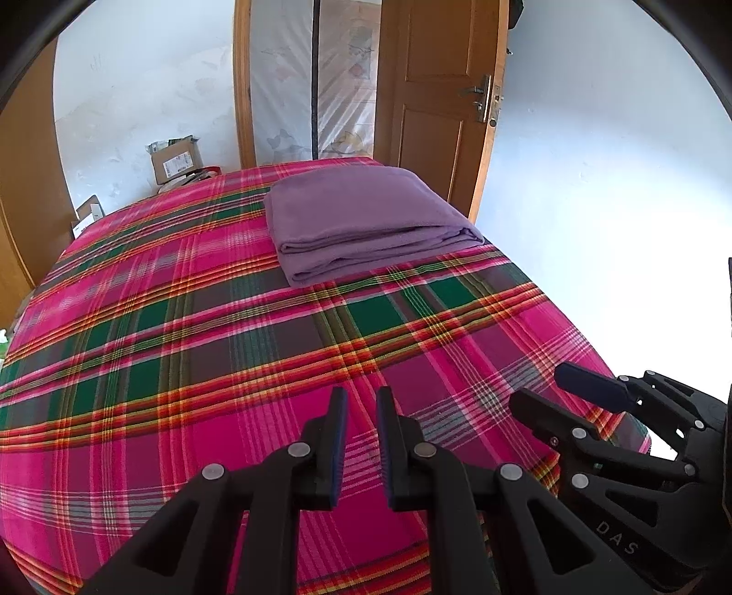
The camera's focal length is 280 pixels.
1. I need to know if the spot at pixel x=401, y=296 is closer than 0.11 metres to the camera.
No.
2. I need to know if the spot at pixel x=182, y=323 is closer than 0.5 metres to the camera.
Yes.
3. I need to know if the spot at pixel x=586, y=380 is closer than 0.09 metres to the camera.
No.
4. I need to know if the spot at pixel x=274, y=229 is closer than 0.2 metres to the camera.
No.
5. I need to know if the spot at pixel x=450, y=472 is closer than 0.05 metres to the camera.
No.
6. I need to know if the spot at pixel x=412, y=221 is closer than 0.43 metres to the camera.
Yes.
